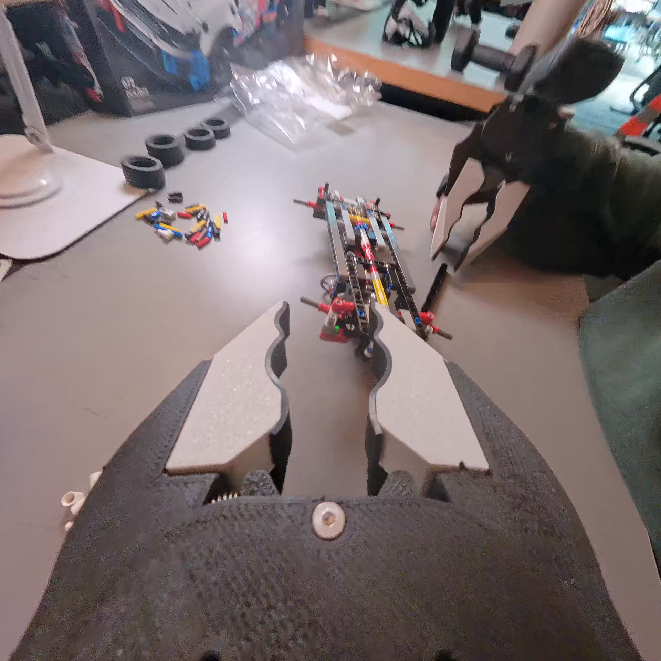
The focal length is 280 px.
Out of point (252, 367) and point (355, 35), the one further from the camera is point (355, 35).
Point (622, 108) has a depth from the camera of 2.978 m.
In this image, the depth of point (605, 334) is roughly 0.273 m.
